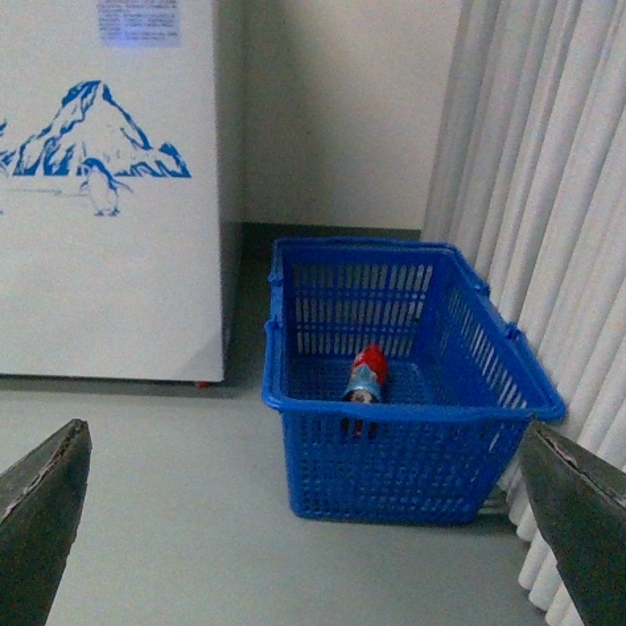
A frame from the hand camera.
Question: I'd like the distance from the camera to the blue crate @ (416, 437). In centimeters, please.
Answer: Its depth is about 63.7 cm.

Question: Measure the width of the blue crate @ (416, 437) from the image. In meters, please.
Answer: I'd put it at 0.337 m.

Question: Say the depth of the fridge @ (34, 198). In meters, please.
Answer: Looks like 0.739 m.

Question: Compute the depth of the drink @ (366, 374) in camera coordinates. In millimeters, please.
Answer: About 917 mm.

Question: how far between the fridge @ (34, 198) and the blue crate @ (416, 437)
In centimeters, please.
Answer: ~60.6 cm

